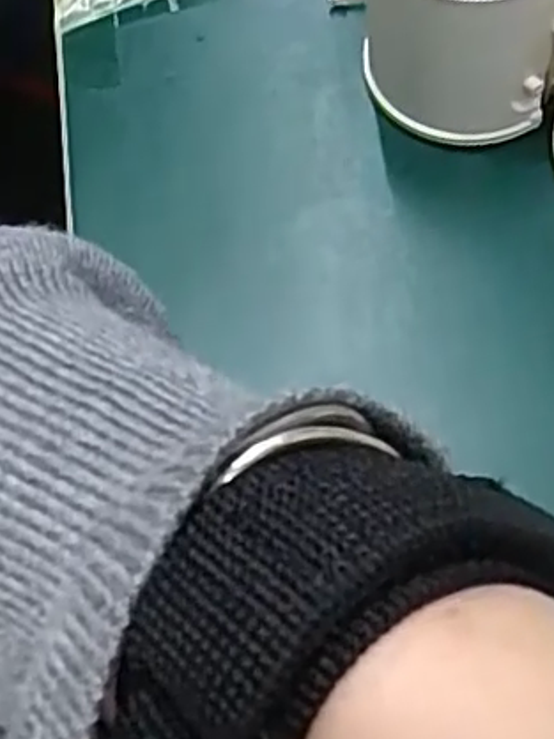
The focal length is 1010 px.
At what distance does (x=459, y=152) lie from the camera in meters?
0.256

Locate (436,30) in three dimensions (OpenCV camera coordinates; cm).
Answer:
(3.5, -7.5, 21.7)

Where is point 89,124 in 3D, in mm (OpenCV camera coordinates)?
(-52, -68, 276)

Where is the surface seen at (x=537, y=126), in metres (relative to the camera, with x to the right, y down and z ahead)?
(0.066, -0.062, 0.250)

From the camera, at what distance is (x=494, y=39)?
0.221m

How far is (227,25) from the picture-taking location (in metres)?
0.275

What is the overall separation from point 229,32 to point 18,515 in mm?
163

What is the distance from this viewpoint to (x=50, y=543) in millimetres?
165

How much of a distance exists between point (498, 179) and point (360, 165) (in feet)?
0.117

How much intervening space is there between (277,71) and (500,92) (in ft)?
0.206

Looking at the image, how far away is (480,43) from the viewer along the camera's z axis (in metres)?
0.221

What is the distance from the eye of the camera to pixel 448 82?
232 millimetres

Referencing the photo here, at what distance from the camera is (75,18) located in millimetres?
284

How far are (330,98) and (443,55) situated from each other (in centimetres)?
4.6

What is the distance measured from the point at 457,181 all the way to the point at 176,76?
8.2cm

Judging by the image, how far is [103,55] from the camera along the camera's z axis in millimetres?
279

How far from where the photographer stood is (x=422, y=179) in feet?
0.859
